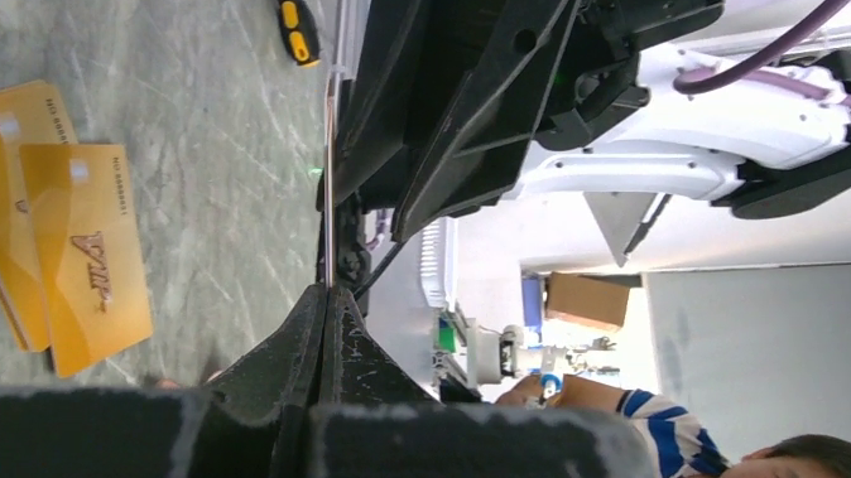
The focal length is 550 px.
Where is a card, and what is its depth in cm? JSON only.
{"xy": [77, 177], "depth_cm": 21.1}
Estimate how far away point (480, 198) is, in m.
0.220
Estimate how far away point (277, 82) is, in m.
0.403
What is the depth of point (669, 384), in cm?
247.3
